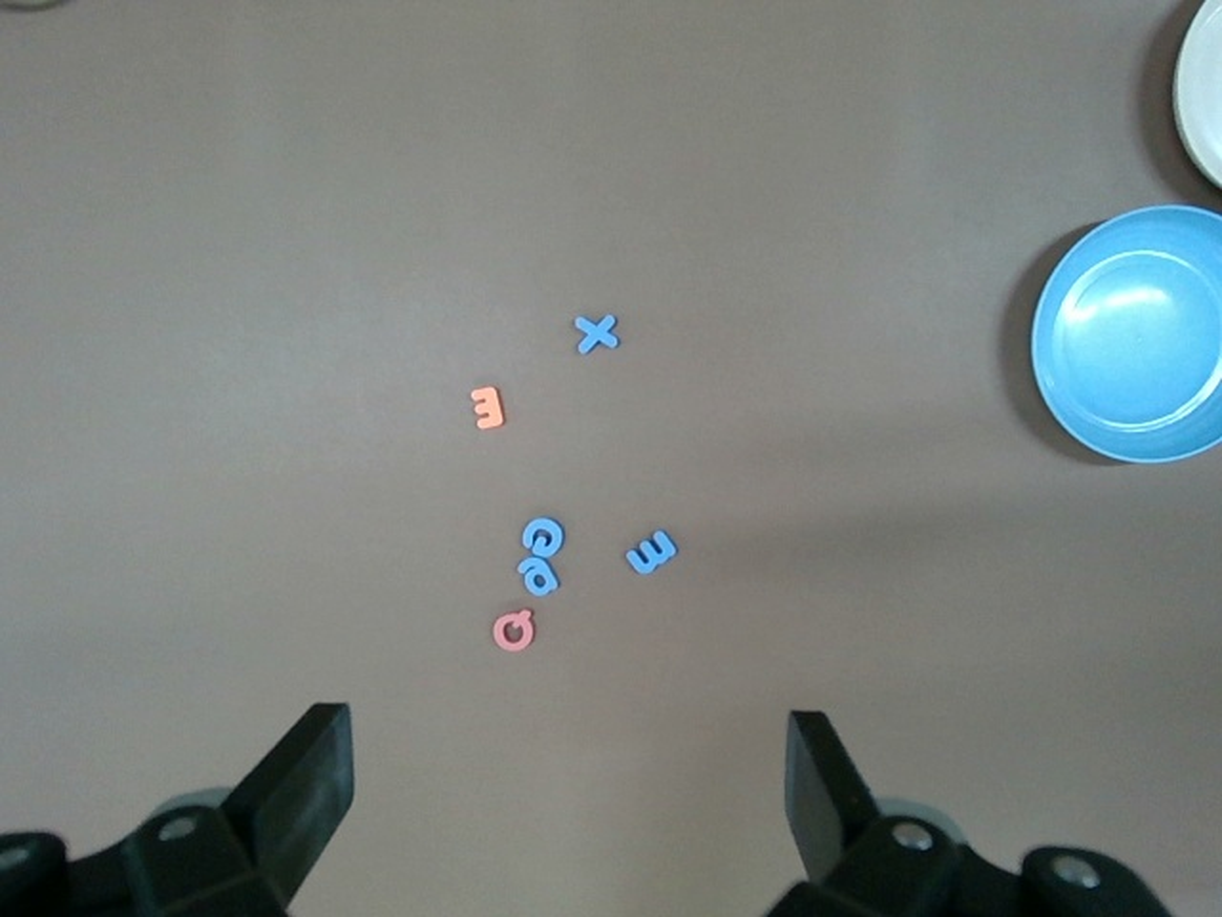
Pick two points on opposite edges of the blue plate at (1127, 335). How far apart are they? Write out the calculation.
Physical size ≈ 19.2 cm
Edge pixels: (1126, 214), (1126, 461)
Apparent size = 461 − 214 = 247 px
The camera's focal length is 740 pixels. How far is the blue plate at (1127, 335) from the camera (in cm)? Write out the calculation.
Depth = focal length × physical size ÷ apparent size = 740 × 19.2 ÷ 247 = 57.5 cm
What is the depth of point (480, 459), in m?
0.612
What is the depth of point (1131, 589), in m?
0.620
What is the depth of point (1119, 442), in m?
0.593
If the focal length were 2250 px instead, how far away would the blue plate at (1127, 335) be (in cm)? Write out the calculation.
Depth = focal length × physical size ÷ apparent size = 2250 × 19.2 ÷ 247 = 174.9 cm
